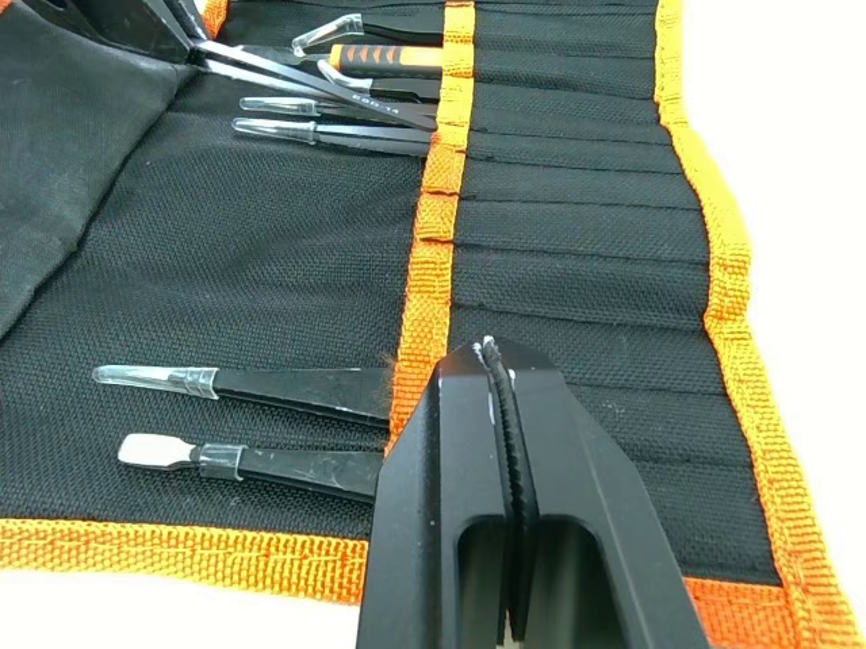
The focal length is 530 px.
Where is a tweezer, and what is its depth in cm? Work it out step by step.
Pixel: (407, 30)
Endpoints: (297, 37), (443, 25)
Size in the image = √((443 − 297)² + (37 − 25)²) = 146 px
Actual size ≈ 5.2 cm
Distance from the camera = focal length × actual size ÷ size in the image = 530 × 5.2 ÷ 146 = 18.9 cm
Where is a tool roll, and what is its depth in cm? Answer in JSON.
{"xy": [169, 239], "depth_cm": 12.9}
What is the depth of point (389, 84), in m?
0.173
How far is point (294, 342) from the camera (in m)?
0.113
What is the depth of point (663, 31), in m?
0.188
